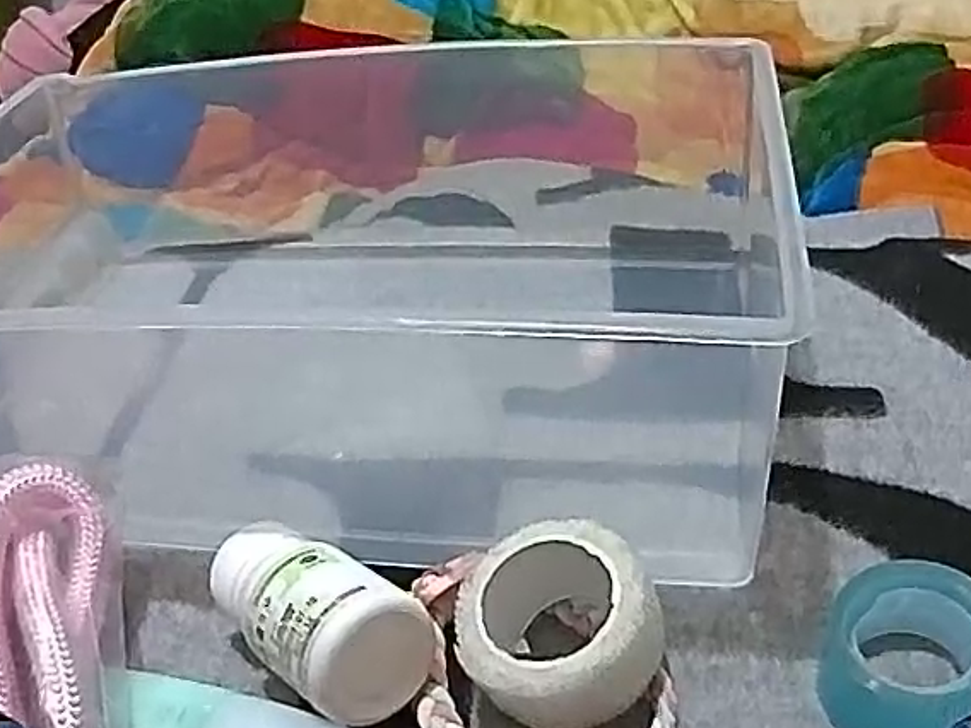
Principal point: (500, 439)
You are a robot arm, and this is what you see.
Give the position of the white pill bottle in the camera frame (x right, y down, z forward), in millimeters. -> (-31, 38, 197)
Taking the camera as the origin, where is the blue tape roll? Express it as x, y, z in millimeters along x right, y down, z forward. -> (92, 49, 207)
